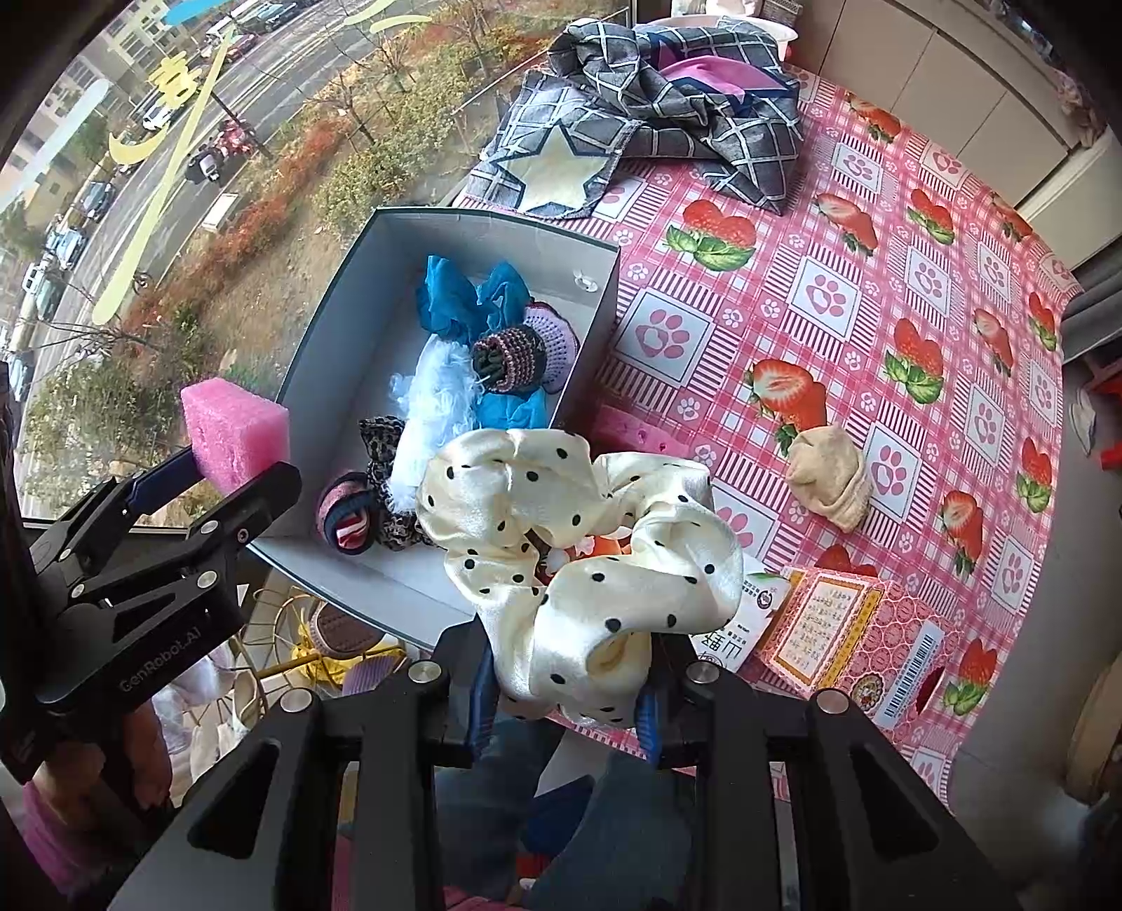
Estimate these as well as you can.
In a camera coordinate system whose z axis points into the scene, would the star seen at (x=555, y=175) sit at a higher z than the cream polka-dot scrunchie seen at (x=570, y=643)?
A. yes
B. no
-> A. yes
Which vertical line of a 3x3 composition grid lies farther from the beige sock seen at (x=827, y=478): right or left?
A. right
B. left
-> B. left
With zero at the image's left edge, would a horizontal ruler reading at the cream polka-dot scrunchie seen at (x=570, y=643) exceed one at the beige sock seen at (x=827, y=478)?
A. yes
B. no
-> B. no
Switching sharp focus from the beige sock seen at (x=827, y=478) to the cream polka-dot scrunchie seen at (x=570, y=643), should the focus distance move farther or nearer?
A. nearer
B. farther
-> A. nearer
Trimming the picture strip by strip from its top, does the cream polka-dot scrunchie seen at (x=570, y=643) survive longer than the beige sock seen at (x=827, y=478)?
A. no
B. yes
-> B. yes
